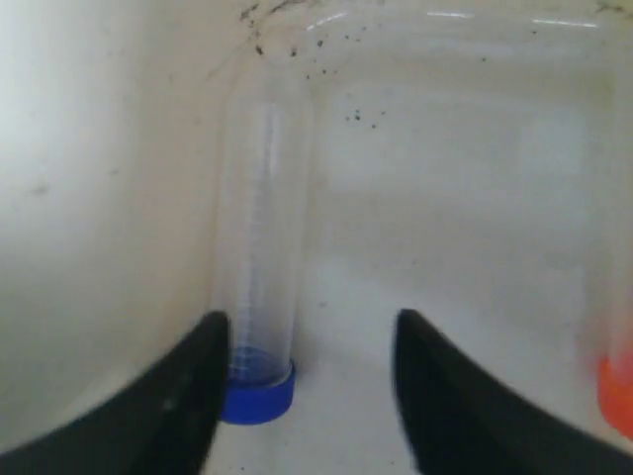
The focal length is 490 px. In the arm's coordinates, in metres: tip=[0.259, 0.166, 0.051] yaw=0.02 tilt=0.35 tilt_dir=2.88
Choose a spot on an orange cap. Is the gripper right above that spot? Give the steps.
Orange cap: at (618, 397)
Where the gripper would land: (359, 277)
Error right in the picture ≈ 0.079 m
Error up in the picture ≈ -0.022 m
Picture right, in the arm's axes = (cos(yaw), sin(yaw)) = (cos(0.02), sin(0.02)) = (1.000, 0.020)
Picture up, in the arm's axes = (-sin(yaw), cos(yaw)) = (-0.020, 1.000)
Move = error right * picture right + error up * picture up = 0.079 * (1.000, 0.020) + (-0.022) * (-0.020, 1.000) = (0.079, -0.020) m
Goal = tip + move = (0.259, 0.166) + (0.079, -0.020) = (0.338, 0.146) m
Length of the move = sqrt(0.079^2 + (-0.020)^2) = 0.081 m
Lined up (within 0.02 m)? 0.081 >= 0.02, so no
